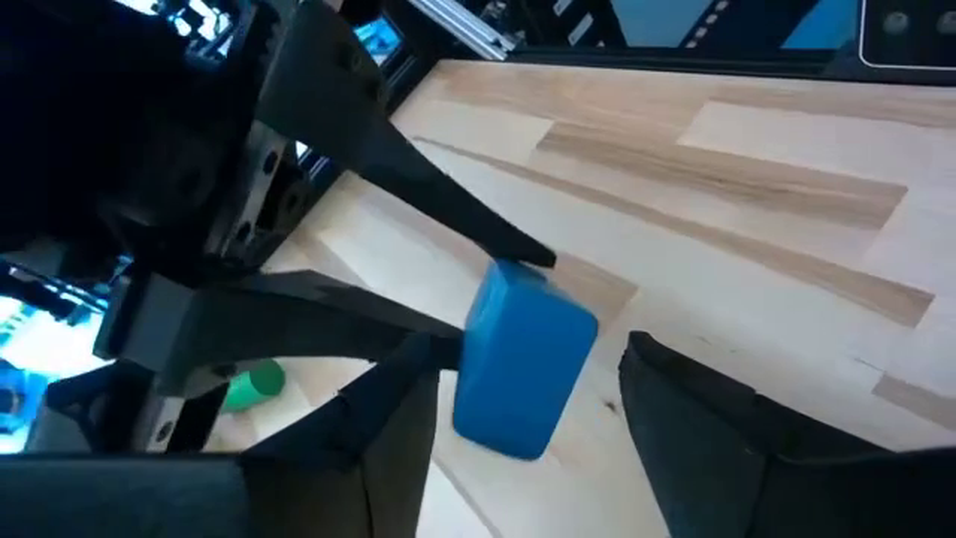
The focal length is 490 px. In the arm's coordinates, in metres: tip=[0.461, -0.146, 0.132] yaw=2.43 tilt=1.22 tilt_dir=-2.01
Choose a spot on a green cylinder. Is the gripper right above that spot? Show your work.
Green cylinder: pixel (257, 386)
Going straight down, the gripper lands at: (527, 358)
Gap right in the image: about -0.261 m
Gap up in the image: about 0.121 m, after correcting for the viewing angle (in raw pixels, the point is below the landing spot)
Image right, in the arm's axes = (cos(yaw), sin(yaw)) = (cos(2.43), sin(2.43)) = (-0.757, 0.653)
Image up, in the arm's axes = (-sin(yaw), cos(yaw)) = (-0.653, -0.757)
Move = gap right * image right + gap up * image up = -0.261 * (-0.757, 0.653) + 0.121 * (-0.653, -0.757) = (0.119, -0.262) m
Goal = tip + move = (0.461, -0.146) + (0.119, -0.262) = (0.580, -0.408) m
Length of the move = sqrt(0.119^2 + (-0.262)^2) = 0.288 m
Lined up (within 0.02 m)? 0.288 >= 0.02, so no
